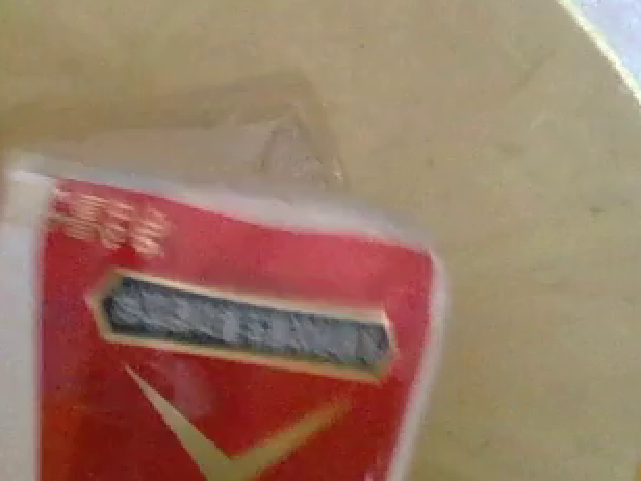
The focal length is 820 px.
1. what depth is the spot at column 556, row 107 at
16.5 cm
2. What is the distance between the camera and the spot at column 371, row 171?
19.8 cm
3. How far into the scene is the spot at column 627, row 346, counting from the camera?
16.9 cm
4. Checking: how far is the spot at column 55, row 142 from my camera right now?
23.2 cm
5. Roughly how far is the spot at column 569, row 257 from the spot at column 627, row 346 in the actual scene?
2.1 cm
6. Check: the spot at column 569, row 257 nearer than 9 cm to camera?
nope
